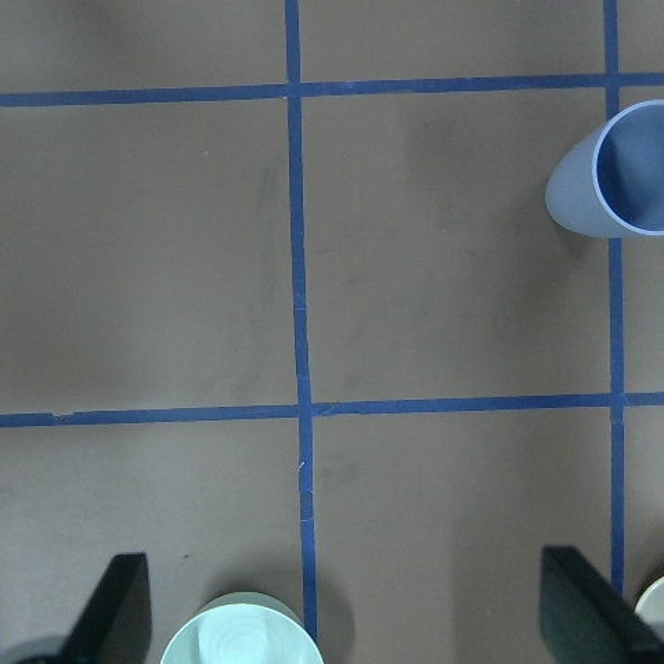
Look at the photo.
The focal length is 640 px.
| claw tip to the mint-green bowl seen at (242, 634) distance | 38 centimeters |
